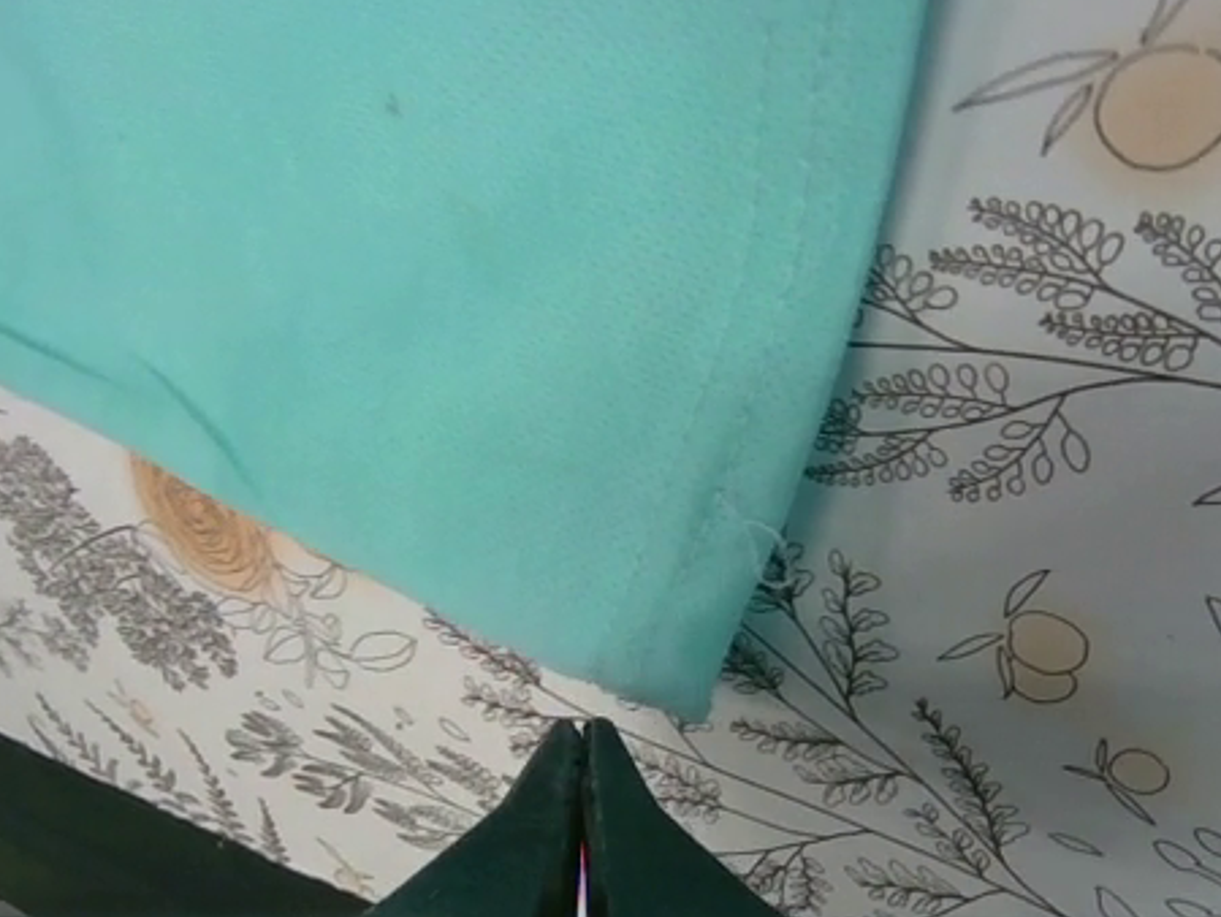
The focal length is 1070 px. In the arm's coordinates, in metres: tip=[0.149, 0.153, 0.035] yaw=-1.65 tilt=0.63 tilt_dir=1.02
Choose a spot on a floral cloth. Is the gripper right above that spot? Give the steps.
Floral cloth: pixel (1094, 657)
Going straight down, the gripper lands at: (639, 682)
Error right in the picture ≈ 0.057 m
Error up in the picture ≈ 0.024 m
Picture right, in the arm's axes = (cos(yaw), sin(yaw)) = (cos(-1.65), sin(-1.65)) = (-0.079, -0.997)
Picture up, in the arm's axes = (-sin(yaw), cos(yaw)) = (0.997, -0.079)
Move = error right × picture right + error up × picture up = 0.057 × (-0.079, -0.997) + 0.024 × (0.997, -0.079) = (0.019, -0.059) m
Goal = tip + move = (0.149, 0.153) + (0.019, -0.059) = (0.168, 0.094) m
Length of the move = √(0.019² + (-0.059)²) = 0.062 m
Lined up (within 0.02 m)? 0.062 ≥ 0.02, so no
